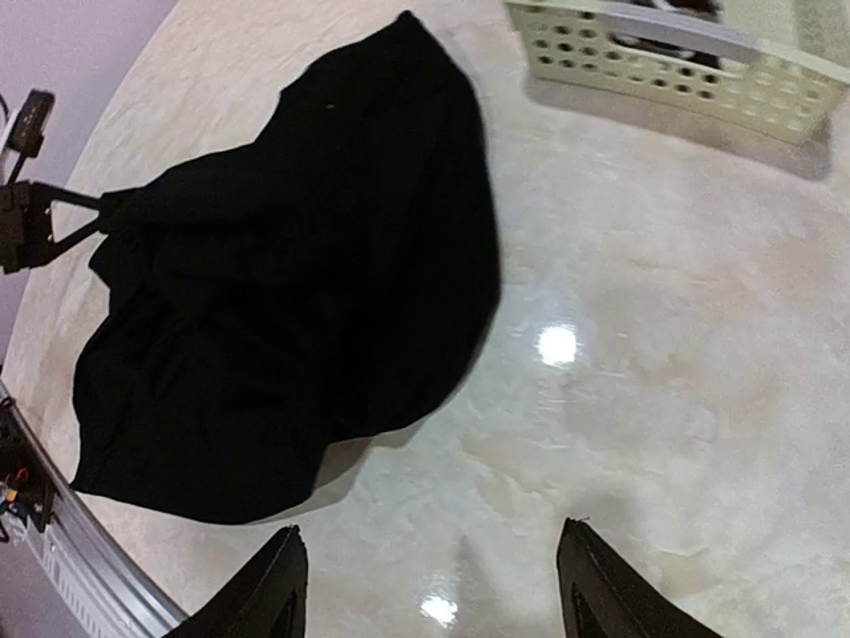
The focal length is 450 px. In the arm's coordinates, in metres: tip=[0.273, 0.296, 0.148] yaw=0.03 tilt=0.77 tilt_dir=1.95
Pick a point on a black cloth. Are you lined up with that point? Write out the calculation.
Black cloth: at (302, 275)
Spot straight below the gripper: (518, 487)
Error right in the image: about -0.109 m
Error up in the image: about 0.118 m
Image right, in the arm's axes = (cos(yaw), sin(yaw)) = (cos(0.03), sin(0.03)) = (1.000, 0.030)
Image up, in the arm's axes = (-sin(yaw), cos(yaw)) = (-0.030, 1.000)
Move = error right * image right + error up * image up = -0.109 * (1.000, 0.030) + 0.118 * (-0.030, 1.000) = (-0.113, 0.115) m
Target = tip + move = (0.273, 0.296) + (-0.113, 0.115) = (0.160, 0.411) m
Length of the move = sqrt((-0.113)^2 + 0.115^2) = 0.161 m
Lined up (within 0.02 m)? 0.161 >= 0.02, so no
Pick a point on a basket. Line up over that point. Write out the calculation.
Basket: at (777, 80)
Spot straight below the gripper: (518, 487)
Error right in the image: about 0.171 m
Error up in the image: about 0.186 m
Image right, in the arm's axes = (cos(yaw), sin(yaw)) = (cos(0.03), sin(0.03)) = (1.000, 0.030)
Image up, in the arm's axes = (-sin(yaw), cos(yaw)) = (-0.030, 1.000)
Move = error right * image right + error up * image up = 0.171 * (1.000, 0.030) + 0.186 * (-0.030, 1.000) = (0.165, 0.191) m
Target = tip + move = (0.273, 0.296) + (0.165, 0.191) = (0.438, 0.487) m
Length of the move = sqrt(0.165^2 + 0.191^2) = 0.252 m
Lined up already (within 0.02 m)? 0.252 >= 0.02, so no
